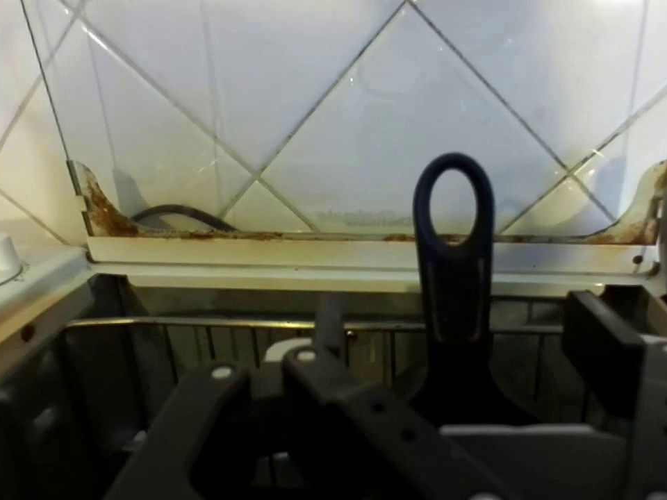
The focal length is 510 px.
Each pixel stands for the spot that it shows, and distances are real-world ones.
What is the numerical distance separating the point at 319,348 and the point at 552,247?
5.53 inches

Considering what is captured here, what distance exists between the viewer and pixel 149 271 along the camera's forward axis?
25.9 cm

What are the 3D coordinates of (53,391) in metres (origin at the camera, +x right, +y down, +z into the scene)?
(-0.120, 0.061, 0.226)

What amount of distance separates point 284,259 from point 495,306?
103 mm

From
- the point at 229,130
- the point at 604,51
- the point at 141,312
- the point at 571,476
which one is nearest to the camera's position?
the point at 571,476

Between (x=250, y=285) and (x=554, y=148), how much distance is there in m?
0.16

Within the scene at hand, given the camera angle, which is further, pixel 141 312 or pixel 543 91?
pixel 141 312

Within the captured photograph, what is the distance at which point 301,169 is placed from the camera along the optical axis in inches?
10.08

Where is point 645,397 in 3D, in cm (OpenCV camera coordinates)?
(5.8, 2.8, 9.2)

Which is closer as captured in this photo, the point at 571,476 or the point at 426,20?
the point at 571,476

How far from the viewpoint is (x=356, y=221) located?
26.1cm

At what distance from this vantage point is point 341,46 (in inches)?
9.08

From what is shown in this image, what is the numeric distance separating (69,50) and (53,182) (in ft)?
0.23

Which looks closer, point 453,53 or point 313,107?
point 453,53

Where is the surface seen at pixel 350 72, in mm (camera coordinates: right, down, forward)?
(8, -81, 234)

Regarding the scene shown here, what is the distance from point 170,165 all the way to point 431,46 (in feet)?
0.47

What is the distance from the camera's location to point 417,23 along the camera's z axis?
0.22 m

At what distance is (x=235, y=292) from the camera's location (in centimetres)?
26.4

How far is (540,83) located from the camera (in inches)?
8.70

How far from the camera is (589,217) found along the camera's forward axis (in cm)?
23.8

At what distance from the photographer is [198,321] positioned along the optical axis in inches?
8.72

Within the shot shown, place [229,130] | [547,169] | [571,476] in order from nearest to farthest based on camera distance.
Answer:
[571,476] < [547,169] < [229,130]

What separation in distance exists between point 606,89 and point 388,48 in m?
0.10
